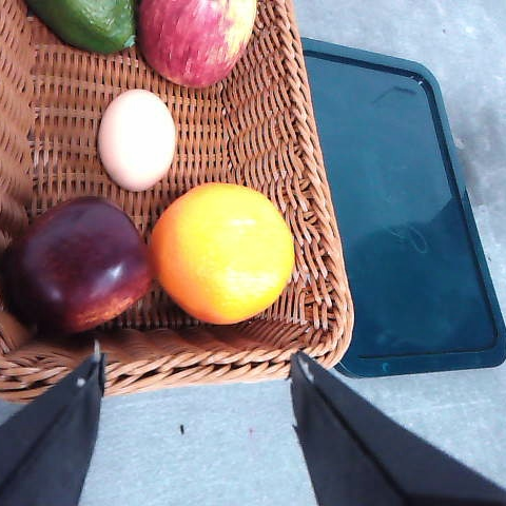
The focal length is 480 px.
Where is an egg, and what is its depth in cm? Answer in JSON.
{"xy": [136, 136], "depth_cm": 26.6}
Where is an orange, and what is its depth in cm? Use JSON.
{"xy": [222, 241], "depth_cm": 23.8}
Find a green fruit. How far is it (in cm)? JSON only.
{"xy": [94, 25], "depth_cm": 28.2}
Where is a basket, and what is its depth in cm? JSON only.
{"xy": [33, 95], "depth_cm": 29.2}
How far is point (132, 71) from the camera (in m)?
0.323
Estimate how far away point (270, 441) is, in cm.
29.1
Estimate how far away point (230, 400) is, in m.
0.290
